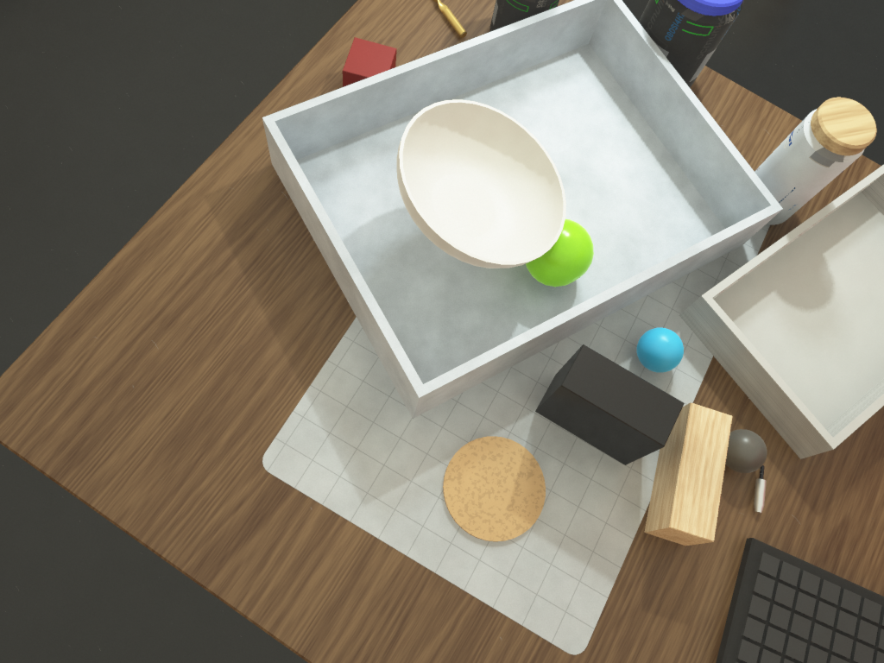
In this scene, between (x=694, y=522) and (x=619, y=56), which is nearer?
(x=694, y=522)

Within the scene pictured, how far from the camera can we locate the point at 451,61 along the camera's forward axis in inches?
27.70

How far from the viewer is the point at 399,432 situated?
2.076 ft

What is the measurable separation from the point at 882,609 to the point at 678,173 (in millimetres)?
458

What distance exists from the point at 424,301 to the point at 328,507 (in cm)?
21.1

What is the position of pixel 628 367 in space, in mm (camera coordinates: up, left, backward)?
(-35, -181, -679)

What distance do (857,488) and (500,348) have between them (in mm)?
377

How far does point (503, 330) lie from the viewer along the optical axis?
0.68 m

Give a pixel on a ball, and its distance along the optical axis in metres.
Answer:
(745, 451), 0.623 metres

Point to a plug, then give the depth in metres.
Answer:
[760,492], 0.642 metres

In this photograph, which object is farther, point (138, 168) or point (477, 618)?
point (138, 168)

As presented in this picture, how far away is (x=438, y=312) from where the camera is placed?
26.52 inches

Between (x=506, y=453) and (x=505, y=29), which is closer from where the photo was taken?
(x=506, y=453)

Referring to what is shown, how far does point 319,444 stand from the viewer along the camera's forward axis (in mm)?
621

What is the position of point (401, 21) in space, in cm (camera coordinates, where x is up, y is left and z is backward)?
(35.3, 4.6, -79.6)

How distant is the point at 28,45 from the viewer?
1627 millimetres

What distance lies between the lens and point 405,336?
0.66 meters

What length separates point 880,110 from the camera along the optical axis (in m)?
1.84

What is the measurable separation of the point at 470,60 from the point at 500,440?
1.269 feet
